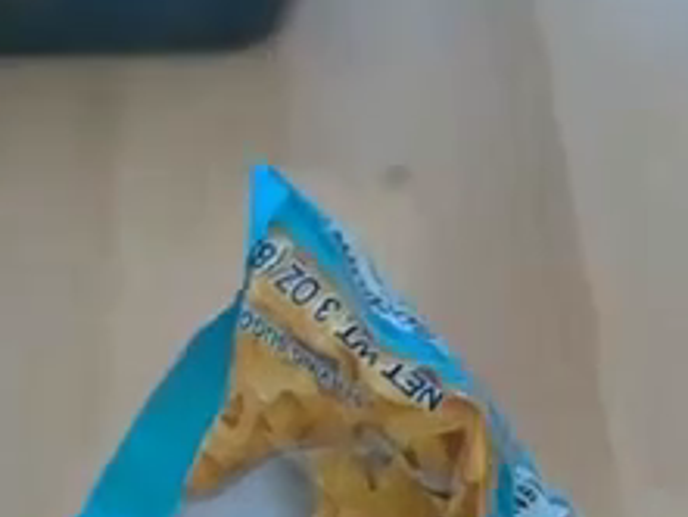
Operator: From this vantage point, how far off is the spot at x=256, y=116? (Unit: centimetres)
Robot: 34.3 cm.
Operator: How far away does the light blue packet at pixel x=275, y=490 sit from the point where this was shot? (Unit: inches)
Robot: 5.0 in.
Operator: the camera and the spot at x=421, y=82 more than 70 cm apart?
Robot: No.
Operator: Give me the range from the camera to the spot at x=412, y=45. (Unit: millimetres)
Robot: 348 mm.
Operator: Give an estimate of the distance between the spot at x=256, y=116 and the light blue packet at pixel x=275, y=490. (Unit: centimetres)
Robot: 23.0 cm.
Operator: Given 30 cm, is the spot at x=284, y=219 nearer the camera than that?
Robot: Yes.
